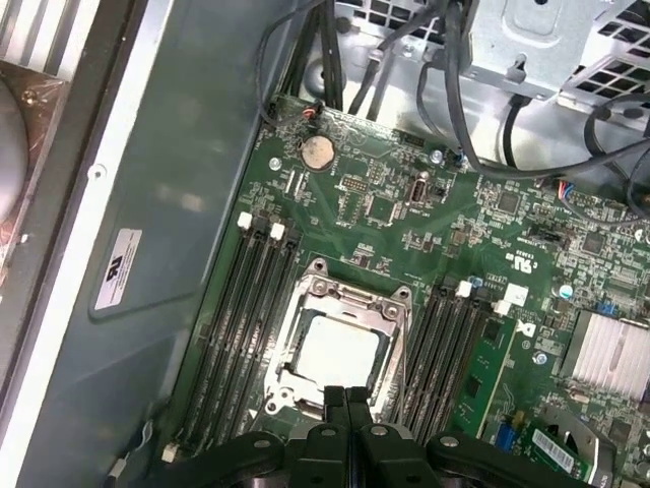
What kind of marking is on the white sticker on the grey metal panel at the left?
It has bold black lettering and symbols, with some smaller print.
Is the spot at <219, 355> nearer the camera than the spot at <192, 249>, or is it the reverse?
In the comparison between the spot at <219, 355> and the spot at <192, 249>, the closer to the camera is the spot at <192, 249>.
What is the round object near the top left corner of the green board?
It is a coin cell battery.
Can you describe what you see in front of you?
I see my black gripper over the inside of an open computer chassis, with a green motherboard holding a processor, memory slots, a heatsink and cables.
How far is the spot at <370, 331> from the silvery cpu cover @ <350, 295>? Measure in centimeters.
A straight line from the spot at <370, 331> to the silvery cpu cover @ <350, 295> would be 2.5 centimetres long.
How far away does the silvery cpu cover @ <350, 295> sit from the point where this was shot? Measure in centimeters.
The camera's distance to the silvery cpu cover @ <350, 295> comes out to 24.6 centimetres.
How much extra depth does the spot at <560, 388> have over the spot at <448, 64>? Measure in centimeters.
Compared with the spot at <448, 64>, the spot at <560, 388> is farther from the lens by 6.2 centimetres.
